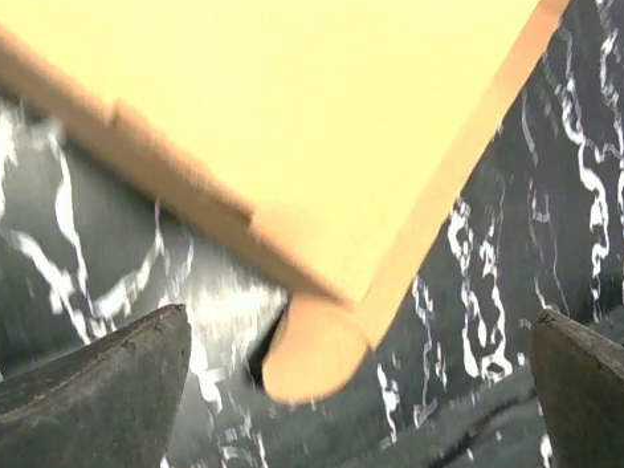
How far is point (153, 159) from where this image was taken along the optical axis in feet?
0.70

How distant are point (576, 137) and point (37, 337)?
0.36 meters

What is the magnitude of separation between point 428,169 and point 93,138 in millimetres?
139

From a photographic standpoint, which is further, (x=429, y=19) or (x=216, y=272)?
(x=216, y=272)

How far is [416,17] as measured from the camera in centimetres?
25.2

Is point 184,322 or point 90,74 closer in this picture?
point 184,322

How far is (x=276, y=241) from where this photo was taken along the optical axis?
22.5 centimetres

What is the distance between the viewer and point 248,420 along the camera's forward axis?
0.29 m

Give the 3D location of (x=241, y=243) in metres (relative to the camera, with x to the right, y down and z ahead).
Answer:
(-0.030, 0.004, 0.253)

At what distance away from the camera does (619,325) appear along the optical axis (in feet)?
1.41

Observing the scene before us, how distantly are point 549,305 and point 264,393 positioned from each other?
0.22 m

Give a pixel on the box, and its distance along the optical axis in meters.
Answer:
(268, 86), 0.221 meters

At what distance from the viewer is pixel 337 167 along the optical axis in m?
0.23

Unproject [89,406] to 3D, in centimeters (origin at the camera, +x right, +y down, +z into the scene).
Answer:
(-3.7, 2.9, 9.9)

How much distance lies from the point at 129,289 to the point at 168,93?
9.7 centimetres

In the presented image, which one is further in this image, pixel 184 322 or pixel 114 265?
pixel 114 265

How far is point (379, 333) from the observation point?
31.6 centimetres

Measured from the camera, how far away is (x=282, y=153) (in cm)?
22.3
